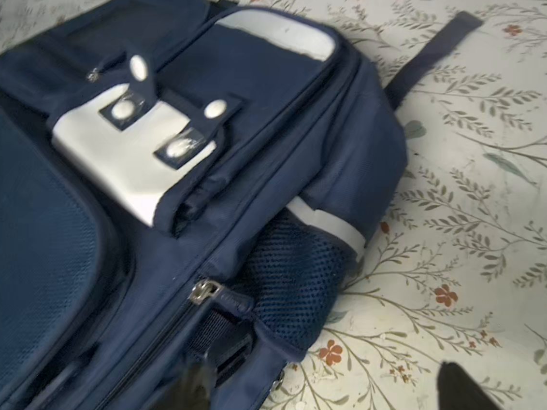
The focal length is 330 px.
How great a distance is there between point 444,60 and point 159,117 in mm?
255

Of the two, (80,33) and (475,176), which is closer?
(475,176)

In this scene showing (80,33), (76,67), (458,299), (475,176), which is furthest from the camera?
(80,33)

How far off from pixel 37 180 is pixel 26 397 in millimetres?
104

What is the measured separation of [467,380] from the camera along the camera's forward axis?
0.247 feet

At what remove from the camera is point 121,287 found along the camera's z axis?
18.4 centimetres

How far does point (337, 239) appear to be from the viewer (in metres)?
0.20

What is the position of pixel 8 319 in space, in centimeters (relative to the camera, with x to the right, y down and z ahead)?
(-12.5, 5.2, 18.4)

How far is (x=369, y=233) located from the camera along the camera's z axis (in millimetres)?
208

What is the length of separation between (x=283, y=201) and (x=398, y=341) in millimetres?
121

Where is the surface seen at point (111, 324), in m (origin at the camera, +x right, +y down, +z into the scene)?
(-0.079, 0.056, 0.183)

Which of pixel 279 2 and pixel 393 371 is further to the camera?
pixel 279 2

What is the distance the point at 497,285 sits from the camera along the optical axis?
0.20 meters

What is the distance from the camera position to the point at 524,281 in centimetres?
20.0

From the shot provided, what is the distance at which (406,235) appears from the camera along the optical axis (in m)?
0.24

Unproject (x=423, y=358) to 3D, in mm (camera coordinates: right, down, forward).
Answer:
(101, 96, 207)

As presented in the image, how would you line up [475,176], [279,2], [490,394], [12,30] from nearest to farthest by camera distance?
1. [490,394]
2. [475,176]
3. [279,2]
4. [12,30]

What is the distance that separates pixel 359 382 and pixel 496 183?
0.17 meters

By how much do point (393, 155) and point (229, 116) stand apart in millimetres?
114

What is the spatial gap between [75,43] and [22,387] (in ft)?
0.86

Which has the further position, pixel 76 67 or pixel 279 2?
pixel 279 2

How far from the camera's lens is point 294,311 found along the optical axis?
0.649ft

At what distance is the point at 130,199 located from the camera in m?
0.19
